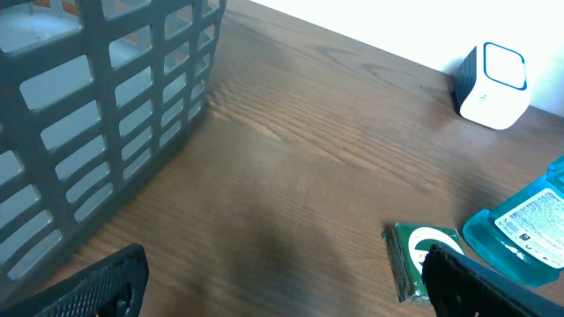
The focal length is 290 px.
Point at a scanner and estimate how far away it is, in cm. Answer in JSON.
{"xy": [493, 84], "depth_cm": 42.4}
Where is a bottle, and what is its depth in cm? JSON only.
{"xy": [529, 224], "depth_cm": 23.9}
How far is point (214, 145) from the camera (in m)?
0.294
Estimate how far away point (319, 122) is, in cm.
36.0
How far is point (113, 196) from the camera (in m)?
0.195
